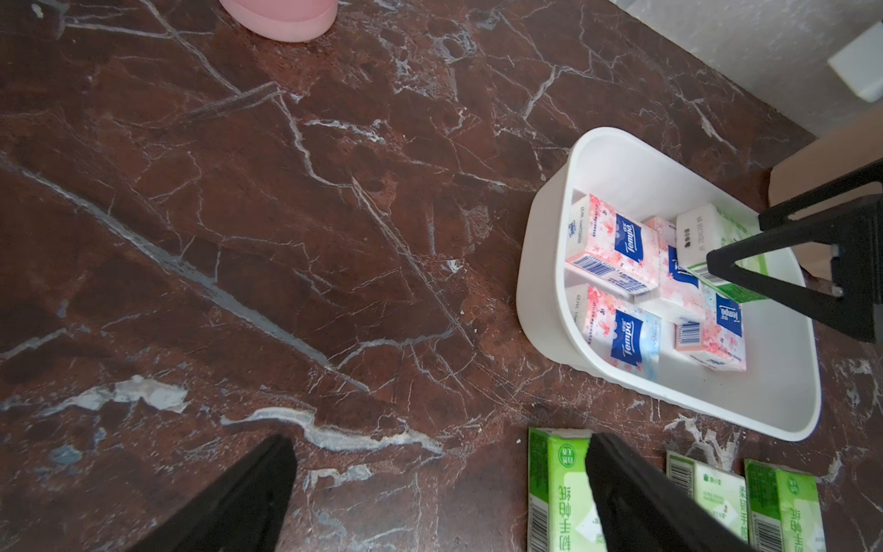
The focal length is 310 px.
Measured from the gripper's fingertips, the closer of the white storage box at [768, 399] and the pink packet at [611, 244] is the pink packet.
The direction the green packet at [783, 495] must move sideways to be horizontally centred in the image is left.
